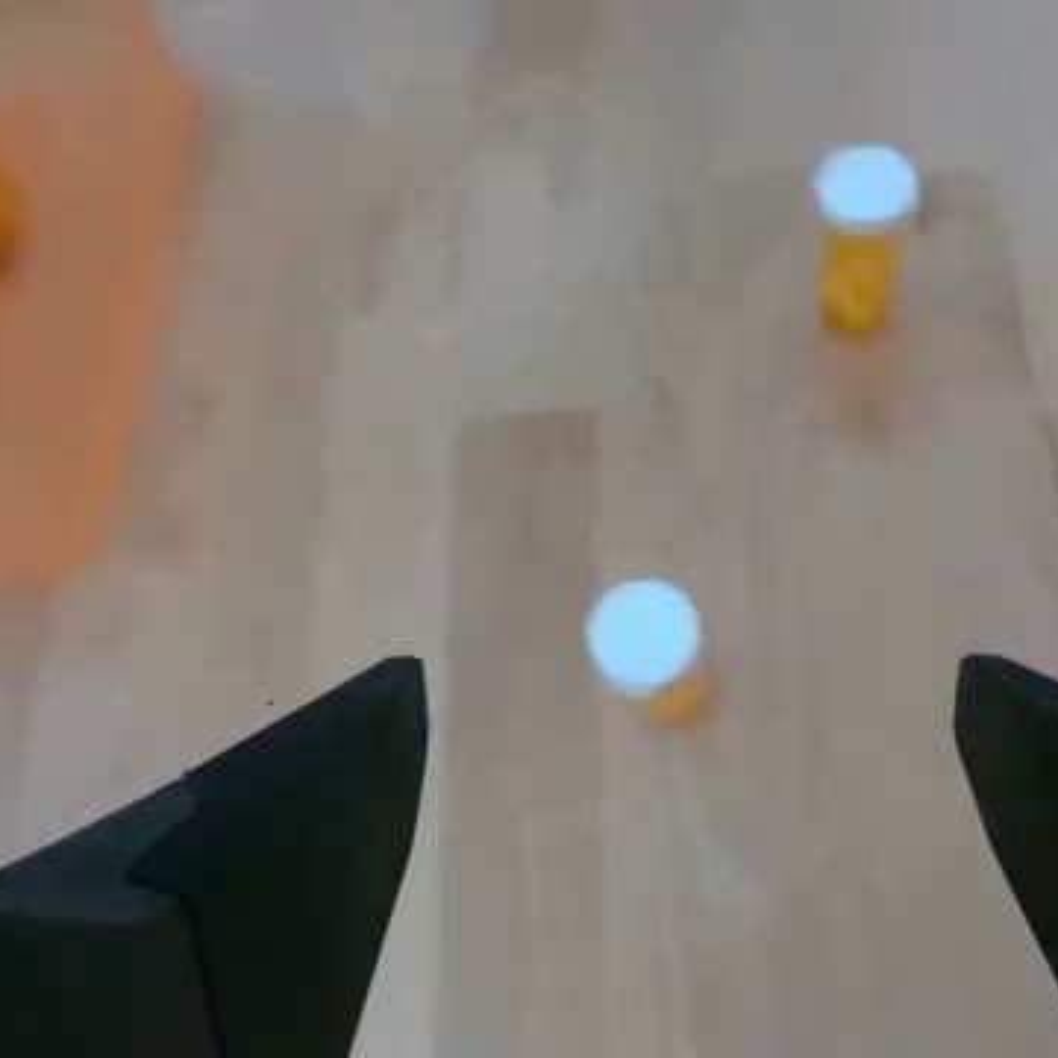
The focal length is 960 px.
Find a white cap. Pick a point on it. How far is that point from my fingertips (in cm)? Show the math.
Where the fingertips would meet: at (698, 705), depth ≈ 11.0 cm
White cap: at (645, 618), depth ≈ 22.2 cm
Forward = object depth - fingertip depth = 22.2 - 11.0 = 11.2 cm
Right of the fingertips ≈ -0.2 cm
Down from the fingertips ≈ -0.1 cm
Straight-line distance = √(forward² + right² + down²) = √(11.2² + (-0.2)² + (-0.1)²) = 11.2 cm
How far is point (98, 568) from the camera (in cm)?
32.5
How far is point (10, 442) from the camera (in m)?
0.280
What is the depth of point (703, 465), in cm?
30.1
